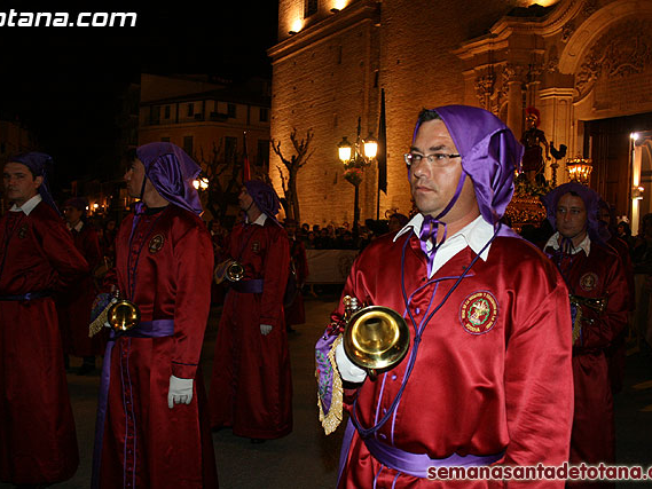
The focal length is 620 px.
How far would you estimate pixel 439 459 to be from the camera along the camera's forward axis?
6.85 feet

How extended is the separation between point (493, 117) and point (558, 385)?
0.98 meters

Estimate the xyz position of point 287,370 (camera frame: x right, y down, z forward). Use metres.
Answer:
(-0.37, 1.20, 5.88)

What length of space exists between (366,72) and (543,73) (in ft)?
47.4

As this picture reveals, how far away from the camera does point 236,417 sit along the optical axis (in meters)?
5.79

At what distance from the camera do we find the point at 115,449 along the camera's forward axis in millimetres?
3650

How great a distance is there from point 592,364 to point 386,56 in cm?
2724

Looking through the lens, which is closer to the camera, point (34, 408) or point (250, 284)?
point (34, 408)

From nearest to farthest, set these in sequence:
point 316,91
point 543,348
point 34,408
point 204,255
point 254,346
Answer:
point 543,348 < point 204,255 < point 34,408 < point 254,346 < point 316,91

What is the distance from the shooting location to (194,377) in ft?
11.8

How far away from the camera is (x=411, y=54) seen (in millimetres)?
27361

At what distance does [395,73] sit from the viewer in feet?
94.0

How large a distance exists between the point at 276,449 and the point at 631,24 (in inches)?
610

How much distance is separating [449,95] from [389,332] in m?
23.6

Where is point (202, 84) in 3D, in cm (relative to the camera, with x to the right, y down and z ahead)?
(-1261, -1637, 6291)

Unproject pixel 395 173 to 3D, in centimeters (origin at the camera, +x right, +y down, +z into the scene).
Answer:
(321, -326, 2821)

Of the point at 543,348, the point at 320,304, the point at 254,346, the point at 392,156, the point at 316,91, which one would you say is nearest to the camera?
the point at 543,348

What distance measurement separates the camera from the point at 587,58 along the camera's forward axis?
57.7 feet

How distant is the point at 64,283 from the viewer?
4630 mm

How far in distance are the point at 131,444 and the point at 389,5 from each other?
28.9 metres

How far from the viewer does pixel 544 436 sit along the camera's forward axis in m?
1.98

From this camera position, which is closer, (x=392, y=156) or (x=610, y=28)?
(x=610, y=28)
